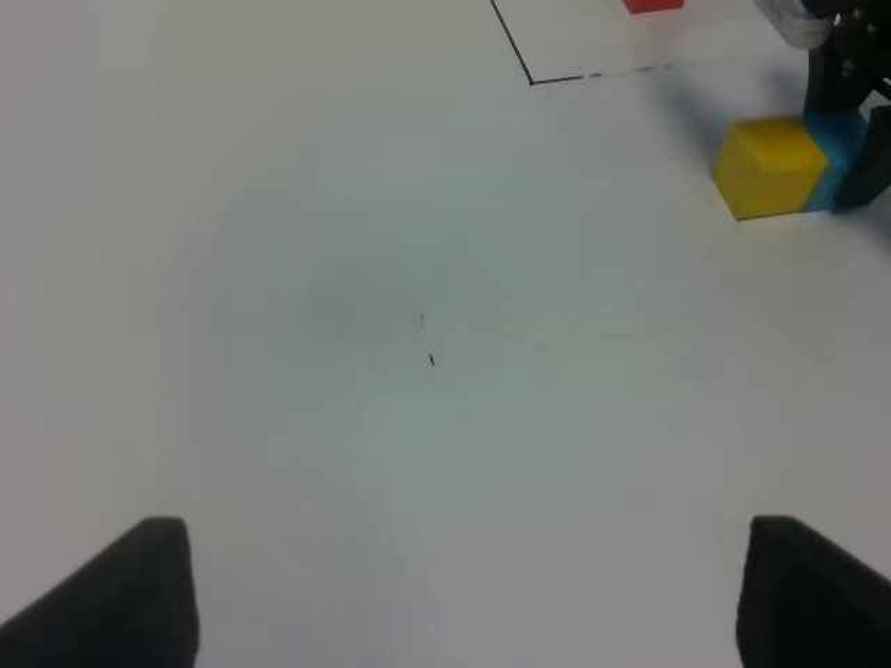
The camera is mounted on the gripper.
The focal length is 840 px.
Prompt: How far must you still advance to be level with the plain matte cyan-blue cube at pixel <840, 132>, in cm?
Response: Along the tool axis, the plain matte cyan-blue cube at pixel <840, 132> sits beyond the tool tip by 36.1 centimetres.

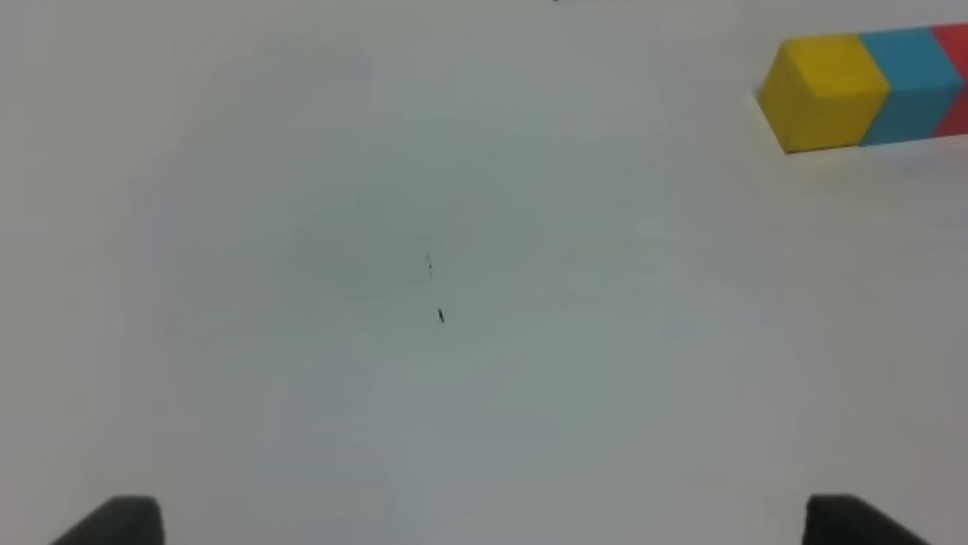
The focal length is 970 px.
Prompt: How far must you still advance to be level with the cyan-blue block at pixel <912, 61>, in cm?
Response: Along the tool axis, the cyan-blue block at pixel <912, 61> sits beyond the tool tip by 36.1 centimetres.

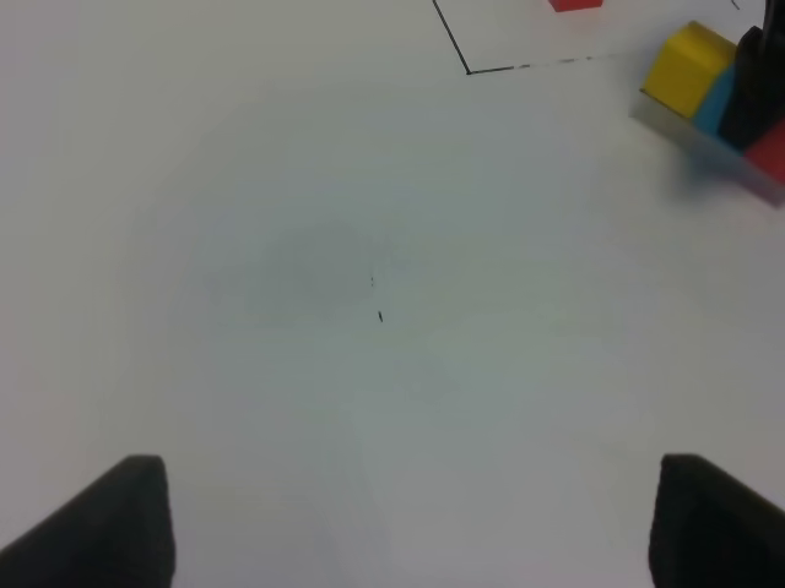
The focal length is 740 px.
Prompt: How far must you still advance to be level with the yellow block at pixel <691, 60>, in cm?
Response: Along the tool axis, the yellow block at pixel <691, 60> sits beyond the tool tip by 36.4 centimetres.

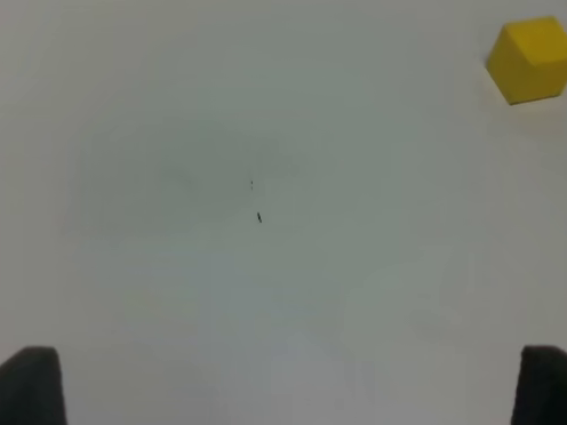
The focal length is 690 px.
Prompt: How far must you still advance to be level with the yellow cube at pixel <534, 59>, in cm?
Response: Along the tool axis, the yellow cube at pixel <534, 59> sits beyond the tool tip by 34.0 centimetres.

